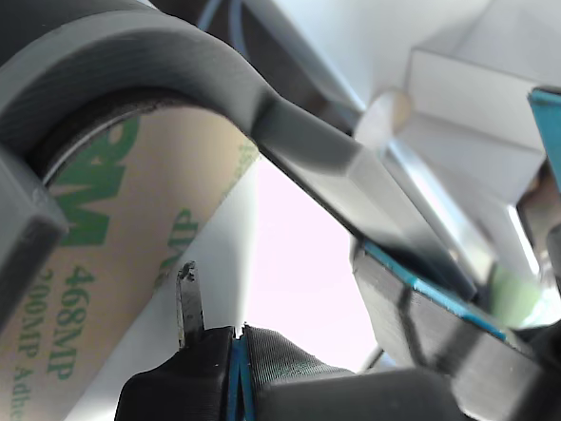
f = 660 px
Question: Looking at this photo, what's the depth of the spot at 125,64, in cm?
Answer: 9.2 cm.

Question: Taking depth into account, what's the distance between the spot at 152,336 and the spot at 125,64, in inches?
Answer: Approximately 2.0 in.

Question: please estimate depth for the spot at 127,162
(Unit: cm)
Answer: It's 9.2 cm away.

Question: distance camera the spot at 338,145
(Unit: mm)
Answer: Roughly 108 mm.

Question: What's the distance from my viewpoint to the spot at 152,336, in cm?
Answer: About 11.7 cm.

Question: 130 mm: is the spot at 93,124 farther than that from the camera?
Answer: No.

